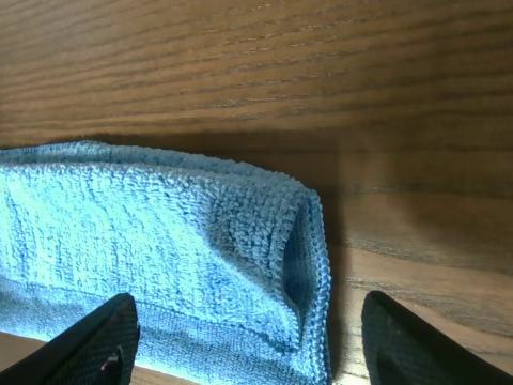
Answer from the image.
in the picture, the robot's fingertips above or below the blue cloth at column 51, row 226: below
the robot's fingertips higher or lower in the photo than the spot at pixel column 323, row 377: higher
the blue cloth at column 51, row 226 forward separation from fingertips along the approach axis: 3.4 inches
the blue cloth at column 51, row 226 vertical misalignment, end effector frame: down: 0.9 inches
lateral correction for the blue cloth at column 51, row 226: left
